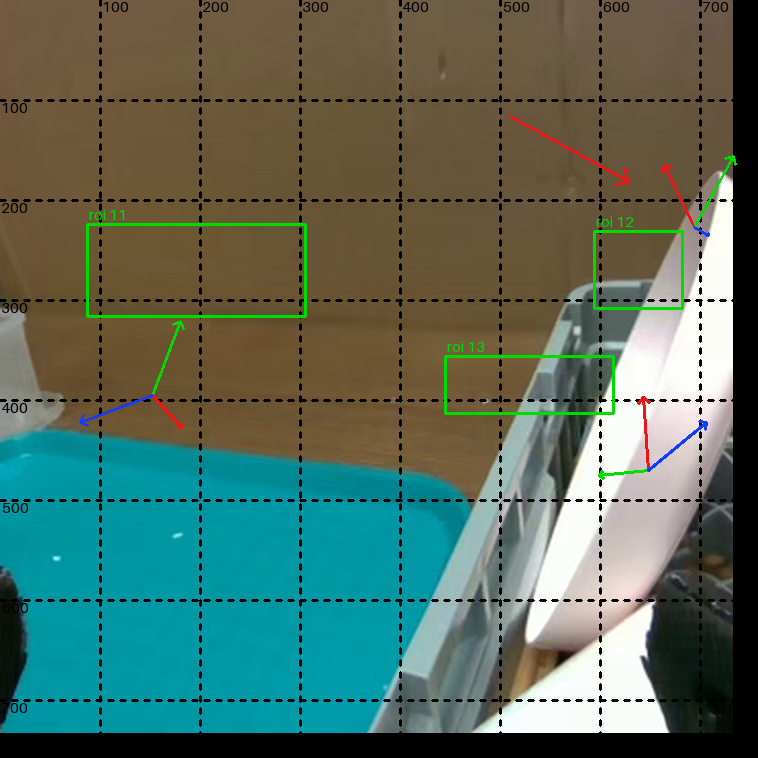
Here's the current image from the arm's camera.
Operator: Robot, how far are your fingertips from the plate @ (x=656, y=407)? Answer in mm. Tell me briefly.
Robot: Straight-line range from the fingertips to the plate @ (x=656, y=407): 113 mm.
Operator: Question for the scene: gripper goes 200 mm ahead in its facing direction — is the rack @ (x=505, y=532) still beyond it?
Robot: no
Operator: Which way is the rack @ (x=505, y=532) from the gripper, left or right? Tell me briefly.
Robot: With the gripper as reference, the rack @ (x=505, y=532) sits to the right.
